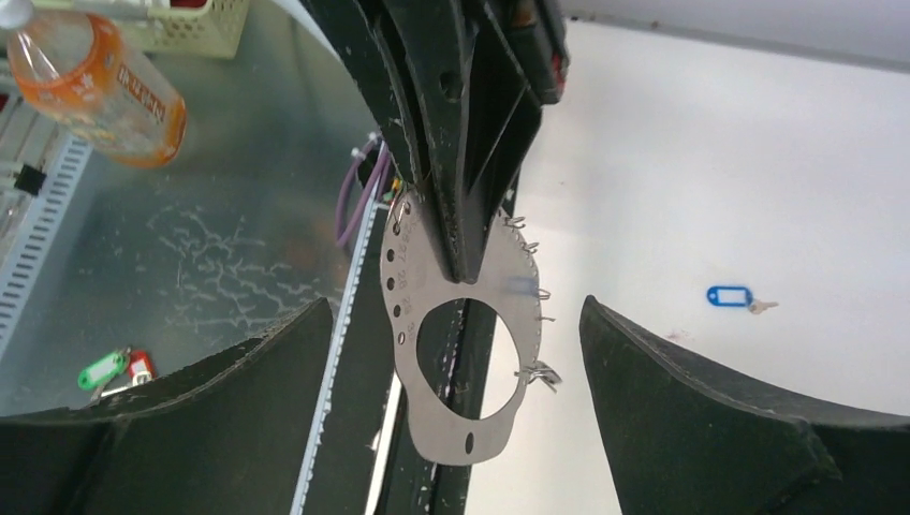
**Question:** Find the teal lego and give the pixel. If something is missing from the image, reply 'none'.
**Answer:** none

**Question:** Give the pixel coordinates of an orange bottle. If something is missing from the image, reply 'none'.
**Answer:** (101,86)

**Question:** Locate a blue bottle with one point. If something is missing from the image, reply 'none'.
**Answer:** none

